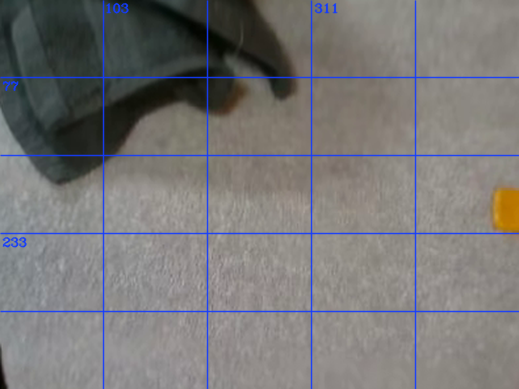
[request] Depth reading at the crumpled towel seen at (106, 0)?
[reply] 48.5 centimetres
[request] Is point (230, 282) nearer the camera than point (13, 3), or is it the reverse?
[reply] point (230, 282)
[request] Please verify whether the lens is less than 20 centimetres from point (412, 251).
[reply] no
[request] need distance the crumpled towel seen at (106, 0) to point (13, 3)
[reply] 8.6 centimetres
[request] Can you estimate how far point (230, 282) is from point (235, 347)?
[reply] 3.8 centimetres
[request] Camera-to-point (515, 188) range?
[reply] 48.8 centimetres
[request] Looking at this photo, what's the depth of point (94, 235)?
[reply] 46.4 centimetres
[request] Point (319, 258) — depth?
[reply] 46.2 centimetres
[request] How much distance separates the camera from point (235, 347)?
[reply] 43.5 centimetres
